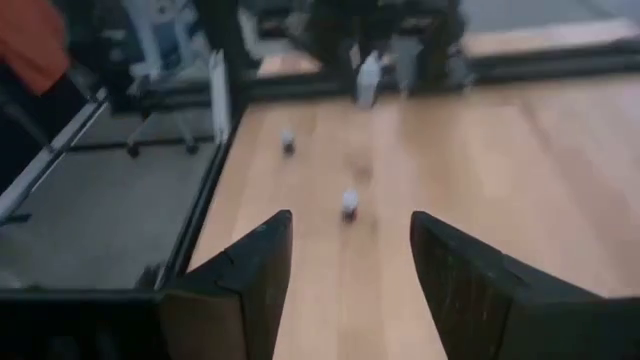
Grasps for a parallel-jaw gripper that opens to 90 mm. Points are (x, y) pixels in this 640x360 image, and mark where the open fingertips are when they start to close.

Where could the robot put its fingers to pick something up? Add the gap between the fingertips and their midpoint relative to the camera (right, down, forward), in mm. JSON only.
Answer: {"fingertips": [[340, 205], [359, 220]], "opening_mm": 35, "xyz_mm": [39, 42, 411]}

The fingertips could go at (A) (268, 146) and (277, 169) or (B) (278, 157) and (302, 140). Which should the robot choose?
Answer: B

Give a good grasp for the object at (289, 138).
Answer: [[277, 149], [300, 143]]

